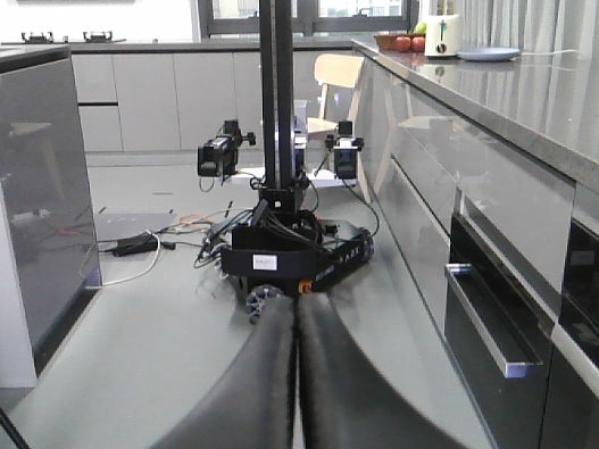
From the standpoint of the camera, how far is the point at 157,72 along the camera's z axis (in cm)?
377.6

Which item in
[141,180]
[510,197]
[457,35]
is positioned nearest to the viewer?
[510,197]

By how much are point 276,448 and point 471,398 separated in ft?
5.184

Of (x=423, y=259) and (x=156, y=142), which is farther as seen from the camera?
(x=156, y=142)

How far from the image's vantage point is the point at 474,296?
1.331 metres

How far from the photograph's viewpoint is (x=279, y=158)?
6.851ft

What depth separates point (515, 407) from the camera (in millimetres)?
1138

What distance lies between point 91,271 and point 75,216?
10.46 inches

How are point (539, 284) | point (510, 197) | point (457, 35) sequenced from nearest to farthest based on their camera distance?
point (539, 284) → point (510, 197) → point (457, 35)

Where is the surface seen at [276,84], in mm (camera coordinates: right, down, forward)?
(-81, -500, 1983)

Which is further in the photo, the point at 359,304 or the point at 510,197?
the point at 359,304

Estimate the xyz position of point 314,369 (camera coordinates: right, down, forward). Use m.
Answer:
(0.002, 0.022, 0.089)

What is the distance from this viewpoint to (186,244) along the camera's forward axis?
2611mm

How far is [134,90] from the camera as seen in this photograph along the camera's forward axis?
381.4 centimetres

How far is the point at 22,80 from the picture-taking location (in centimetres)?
159.0

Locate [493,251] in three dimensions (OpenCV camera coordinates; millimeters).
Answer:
(405, 56, 1186)

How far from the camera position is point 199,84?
3817mm

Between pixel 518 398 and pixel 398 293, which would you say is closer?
pixel 518 398

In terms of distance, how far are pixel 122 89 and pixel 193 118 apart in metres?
0.515

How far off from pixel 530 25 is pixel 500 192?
165.6 centimetres

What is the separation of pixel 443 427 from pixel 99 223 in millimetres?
2080

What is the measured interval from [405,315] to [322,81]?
1673mm

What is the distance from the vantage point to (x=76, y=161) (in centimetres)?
201.5
